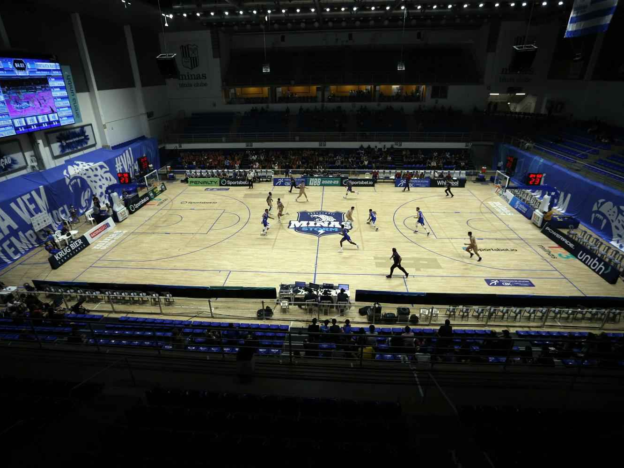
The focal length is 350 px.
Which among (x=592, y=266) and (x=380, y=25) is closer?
(x=592, y=266)

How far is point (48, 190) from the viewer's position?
20.2 metres

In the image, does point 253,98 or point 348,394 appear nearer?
point 348,394

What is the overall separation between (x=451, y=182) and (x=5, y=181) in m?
29.6

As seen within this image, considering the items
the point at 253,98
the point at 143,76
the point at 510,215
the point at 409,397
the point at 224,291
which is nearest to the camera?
the point at 409,397

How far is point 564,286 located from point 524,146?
17.7 m

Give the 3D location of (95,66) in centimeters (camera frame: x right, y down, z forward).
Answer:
(-1586, -1228, 2509)

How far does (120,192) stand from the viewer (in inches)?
999

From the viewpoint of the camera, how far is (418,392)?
5680mm

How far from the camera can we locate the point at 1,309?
1337 centimetres

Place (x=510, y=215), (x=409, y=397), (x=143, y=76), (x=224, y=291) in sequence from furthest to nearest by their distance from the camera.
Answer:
(x=143, y=76) → (x=510, y=215) → (x=224, y=291) → (x=409, y=397)

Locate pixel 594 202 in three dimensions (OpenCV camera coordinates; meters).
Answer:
(15.83, -1.77, 19.96)

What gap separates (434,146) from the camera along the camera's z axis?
107ft

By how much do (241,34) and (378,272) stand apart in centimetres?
3500

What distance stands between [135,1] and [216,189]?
13.3 m

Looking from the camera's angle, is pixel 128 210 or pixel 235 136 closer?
pixel 128 210

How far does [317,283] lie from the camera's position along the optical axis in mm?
14690

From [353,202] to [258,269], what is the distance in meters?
10.9

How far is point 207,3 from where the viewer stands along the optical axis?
23.7m

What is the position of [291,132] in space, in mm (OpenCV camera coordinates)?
(-2022, -10111, 34741)

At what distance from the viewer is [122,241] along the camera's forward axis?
1899 cm

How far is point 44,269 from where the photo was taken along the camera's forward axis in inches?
651

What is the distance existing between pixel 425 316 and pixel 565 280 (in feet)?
23.9
